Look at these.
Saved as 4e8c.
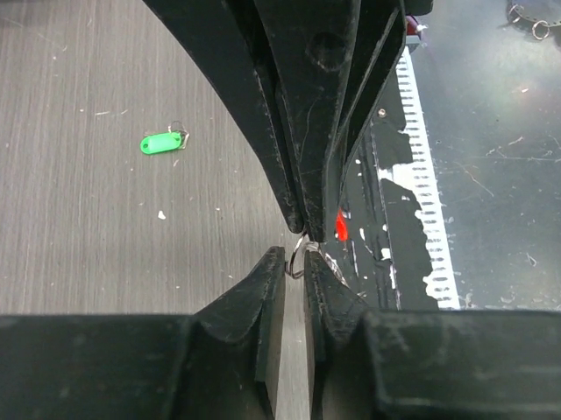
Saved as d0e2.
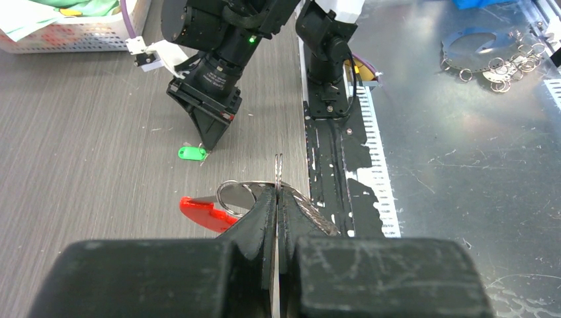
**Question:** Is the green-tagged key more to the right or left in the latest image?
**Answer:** left

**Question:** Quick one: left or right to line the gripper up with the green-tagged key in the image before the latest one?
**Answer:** left

